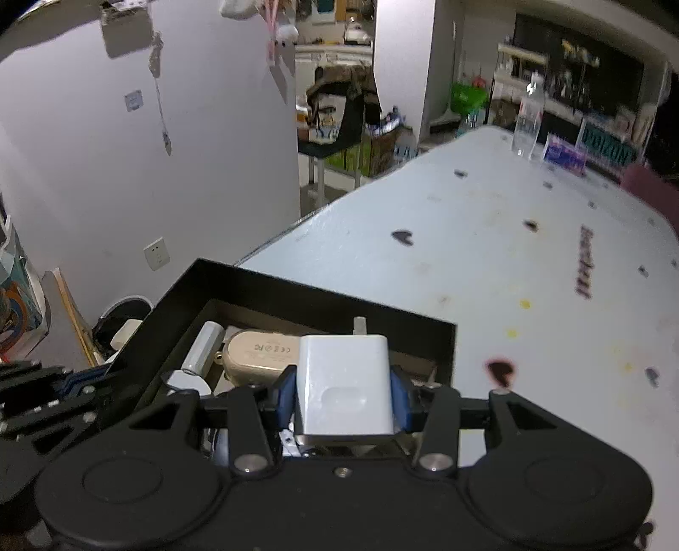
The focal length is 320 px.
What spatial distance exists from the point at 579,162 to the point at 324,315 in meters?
0.81

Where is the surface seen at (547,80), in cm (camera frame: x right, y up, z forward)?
(118.0, 125.8, 125.4)

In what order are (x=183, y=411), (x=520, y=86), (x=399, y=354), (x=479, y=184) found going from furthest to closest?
(x=520, y=86) > (x=479, y=184) > (x=399, y=354) > (x=183, y=411)

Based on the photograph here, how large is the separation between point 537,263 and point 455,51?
2.11m

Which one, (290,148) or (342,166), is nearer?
(290,148)

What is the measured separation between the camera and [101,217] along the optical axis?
0.71m

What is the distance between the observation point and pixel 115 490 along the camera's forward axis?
0.04 meters

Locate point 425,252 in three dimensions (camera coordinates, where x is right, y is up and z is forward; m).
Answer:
(0.089, 0.047, 0.346)

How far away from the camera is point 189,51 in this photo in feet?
2.12

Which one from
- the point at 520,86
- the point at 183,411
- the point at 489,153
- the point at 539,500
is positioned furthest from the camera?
the point at 520,86

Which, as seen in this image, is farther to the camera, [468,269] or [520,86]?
[520,86]

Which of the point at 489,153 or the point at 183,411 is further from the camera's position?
the point at 489,153

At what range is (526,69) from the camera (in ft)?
4.21

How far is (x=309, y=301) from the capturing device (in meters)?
0.21

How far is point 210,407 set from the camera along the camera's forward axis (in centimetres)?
8.4

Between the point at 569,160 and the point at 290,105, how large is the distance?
1.01 meters

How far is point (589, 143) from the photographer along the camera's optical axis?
1.21 metres

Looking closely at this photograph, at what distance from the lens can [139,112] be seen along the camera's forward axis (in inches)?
25.51

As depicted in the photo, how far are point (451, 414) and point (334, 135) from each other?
1388 mm

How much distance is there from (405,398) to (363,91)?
1.54 m

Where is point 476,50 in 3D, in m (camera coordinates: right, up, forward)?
(0.929, 1.741, 1.611)

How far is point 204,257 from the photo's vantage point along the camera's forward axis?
113.6 centimetres

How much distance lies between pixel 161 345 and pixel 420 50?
207.8cm
